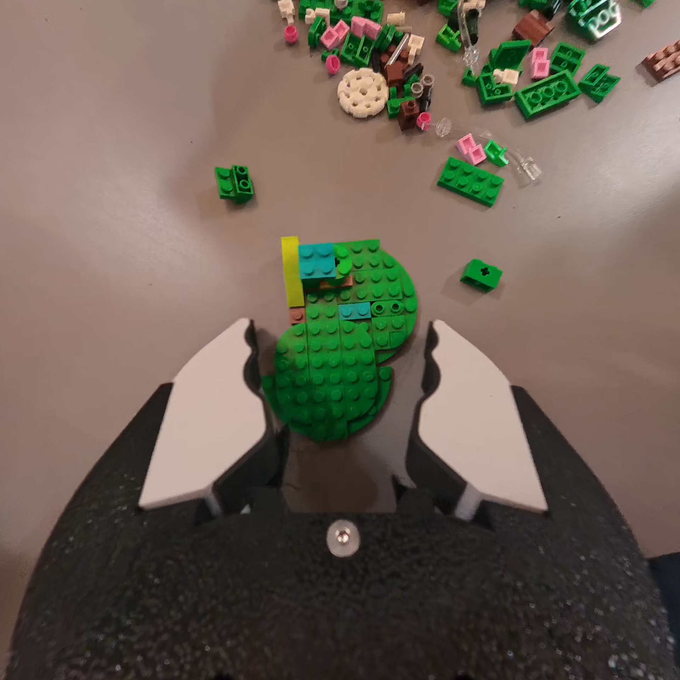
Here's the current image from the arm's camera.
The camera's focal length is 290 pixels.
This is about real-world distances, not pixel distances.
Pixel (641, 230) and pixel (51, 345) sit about 31.5 centimeters from each other.
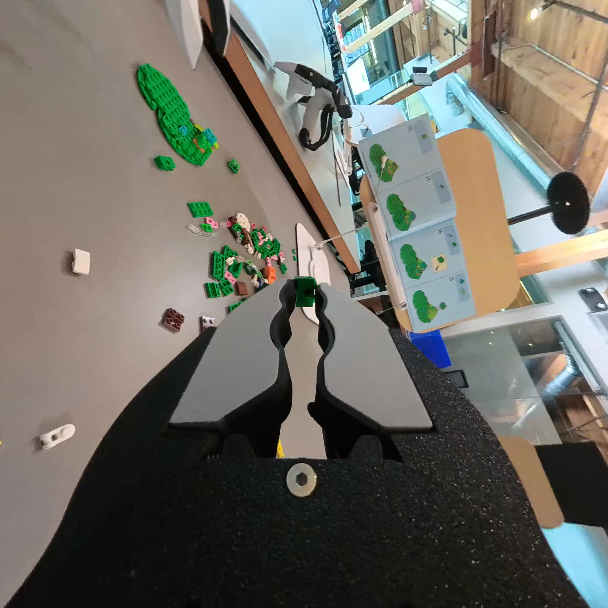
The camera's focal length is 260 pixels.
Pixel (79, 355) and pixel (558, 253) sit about 338.9 centimeters from each other.
